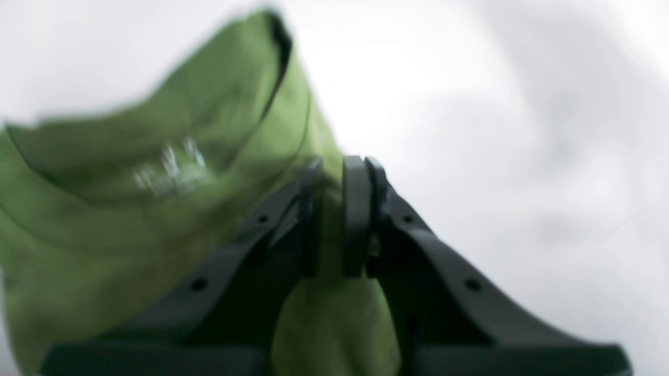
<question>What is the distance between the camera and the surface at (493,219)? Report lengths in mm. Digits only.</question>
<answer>155</answer>
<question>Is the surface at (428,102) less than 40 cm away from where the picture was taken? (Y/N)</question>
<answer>Y.</answer>
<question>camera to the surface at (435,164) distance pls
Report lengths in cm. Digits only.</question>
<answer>16.3</answer>
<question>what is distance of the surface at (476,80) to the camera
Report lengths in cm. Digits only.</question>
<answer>17.7</answer>
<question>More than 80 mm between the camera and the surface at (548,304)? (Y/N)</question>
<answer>Y.</answer>
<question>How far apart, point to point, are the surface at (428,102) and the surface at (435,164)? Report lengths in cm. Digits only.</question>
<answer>4.0</answer>
